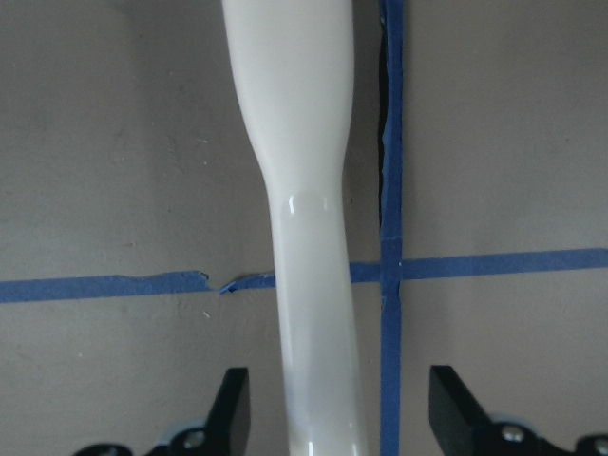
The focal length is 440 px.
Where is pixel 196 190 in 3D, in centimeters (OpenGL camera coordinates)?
(-4.9, 1.5, -18.9)

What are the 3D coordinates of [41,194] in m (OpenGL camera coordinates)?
(-0.114, 0.013, -0.185)

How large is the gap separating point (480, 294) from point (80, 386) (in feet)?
0.634

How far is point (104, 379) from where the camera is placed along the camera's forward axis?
0.206 meters

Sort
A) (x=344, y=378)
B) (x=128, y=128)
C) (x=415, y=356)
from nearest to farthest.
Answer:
(x=344, y=378), (x=128, y=128), (x=415, y=356)

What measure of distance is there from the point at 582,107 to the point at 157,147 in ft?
0.604

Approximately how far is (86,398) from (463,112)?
21.6 centimetres

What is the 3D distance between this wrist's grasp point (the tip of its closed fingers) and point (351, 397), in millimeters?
32

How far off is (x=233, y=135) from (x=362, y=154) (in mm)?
55

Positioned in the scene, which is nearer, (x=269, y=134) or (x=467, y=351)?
(x=269, y=134)

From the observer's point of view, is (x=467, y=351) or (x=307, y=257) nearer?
(x=307, y=257)

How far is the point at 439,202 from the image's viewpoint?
196mm

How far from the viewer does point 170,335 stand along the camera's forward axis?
203 mm

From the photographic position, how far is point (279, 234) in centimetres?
13.5

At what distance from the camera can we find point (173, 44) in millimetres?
175

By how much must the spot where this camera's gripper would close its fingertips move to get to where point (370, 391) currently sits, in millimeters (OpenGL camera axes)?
(19, -22, -57)

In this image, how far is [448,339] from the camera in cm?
21.2

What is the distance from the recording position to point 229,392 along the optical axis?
0.133m

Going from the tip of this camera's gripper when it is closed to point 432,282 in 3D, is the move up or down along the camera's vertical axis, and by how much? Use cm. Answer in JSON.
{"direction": "up", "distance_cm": 3.3}

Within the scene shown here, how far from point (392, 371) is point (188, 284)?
0.348 ft

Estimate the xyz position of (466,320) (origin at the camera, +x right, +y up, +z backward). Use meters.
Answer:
(0.075, -0.046, -0.210)

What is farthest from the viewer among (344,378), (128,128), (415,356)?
(415,356)

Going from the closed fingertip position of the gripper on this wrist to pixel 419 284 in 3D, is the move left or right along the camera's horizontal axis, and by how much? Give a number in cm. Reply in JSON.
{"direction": "right", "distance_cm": 4.0}

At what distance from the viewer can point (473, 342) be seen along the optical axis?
0.699 feet

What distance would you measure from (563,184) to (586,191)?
1.2 centimetres

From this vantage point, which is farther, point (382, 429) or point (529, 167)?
point (382, 429)

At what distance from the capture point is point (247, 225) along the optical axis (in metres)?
0.194
